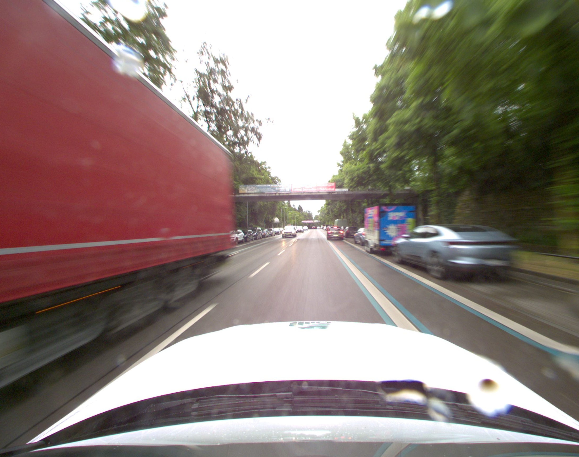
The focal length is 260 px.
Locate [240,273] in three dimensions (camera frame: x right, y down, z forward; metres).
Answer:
(-1.59, 1.46, 8.54)

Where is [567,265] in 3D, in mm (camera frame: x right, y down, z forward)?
(7626, 1003, 6530)

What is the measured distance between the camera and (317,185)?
28846mm

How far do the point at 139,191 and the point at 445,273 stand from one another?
7240 millimetres

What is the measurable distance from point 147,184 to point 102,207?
1023mm

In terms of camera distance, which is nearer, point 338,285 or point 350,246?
point 338,285

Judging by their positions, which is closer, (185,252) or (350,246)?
(185,252)

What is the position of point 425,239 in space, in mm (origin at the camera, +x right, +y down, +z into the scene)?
(4271, 343, 7755)

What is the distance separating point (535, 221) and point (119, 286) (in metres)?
18.8

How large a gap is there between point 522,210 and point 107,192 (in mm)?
19563

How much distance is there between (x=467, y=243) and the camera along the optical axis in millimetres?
6261

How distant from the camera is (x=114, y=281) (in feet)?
11.2

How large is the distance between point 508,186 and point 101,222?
72.1ft

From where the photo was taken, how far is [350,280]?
698 cm

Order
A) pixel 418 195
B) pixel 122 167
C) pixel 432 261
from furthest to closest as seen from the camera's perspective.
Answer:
pixel 418 195
pixel 432 261
pixel 122 167

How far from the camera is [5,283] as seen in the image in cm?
234

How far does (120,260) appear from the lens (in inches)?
140

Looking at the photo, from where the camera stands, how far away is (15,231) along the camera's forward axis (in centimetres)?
243

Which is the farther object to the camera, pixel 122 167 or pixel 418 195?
pixel 418 195

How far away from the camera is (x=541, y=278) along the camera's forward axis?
612 centimetres

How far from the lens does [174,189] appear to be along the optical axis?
5107 mm

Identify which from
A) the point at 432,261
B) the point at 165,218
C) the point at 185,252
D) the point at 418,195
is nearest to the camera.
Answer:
the point at 165,218

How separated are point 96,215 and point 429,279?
735 centimetres
